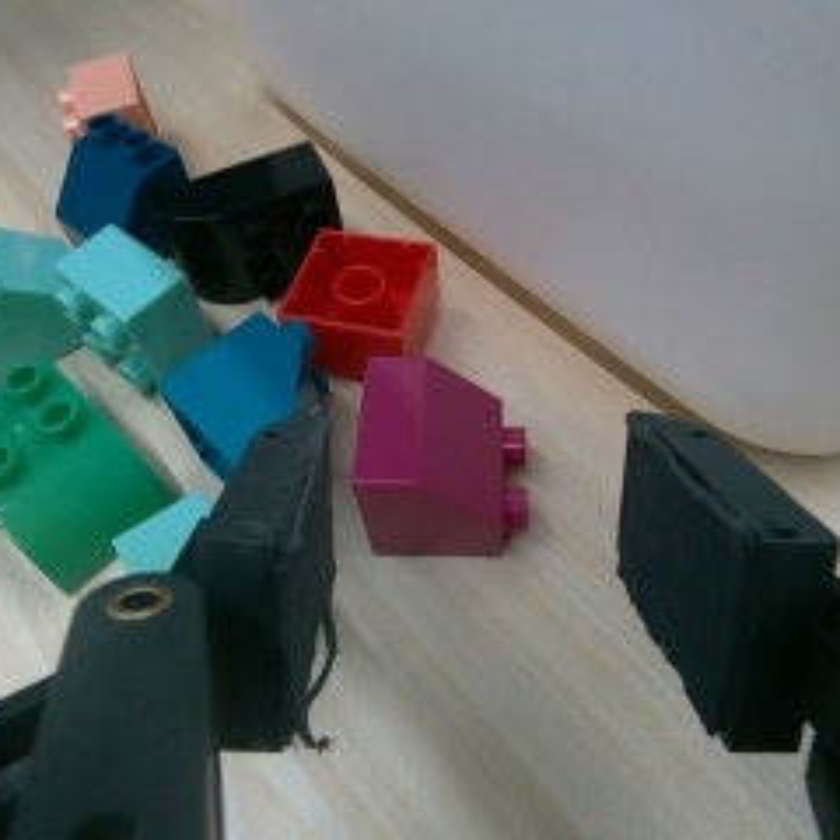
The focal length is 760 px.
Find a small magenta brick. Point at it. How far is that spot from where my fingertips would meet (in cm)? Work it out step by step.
Where the fingertips would meet: pixel (471, 463), depth ≈ 11.2 cm
Small magenta brick: pixel (442, 505), depth ≈ 14.8 cm
Ahead = object depth − fingertip depth = 14.8 − 11.2 = 3.6 cm
Right of the fingertips ≈ -0.3 cm
Down from the fingertips ≈ 1.0 cm
Distance = √(ahead² + right² + down²) = √(3.6² + (-0.3)² + 1.0²) = 3.7 cm
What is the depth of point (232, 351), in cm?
16.5
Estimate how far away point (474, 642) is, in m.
0.155
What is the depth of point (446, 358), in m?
0.198
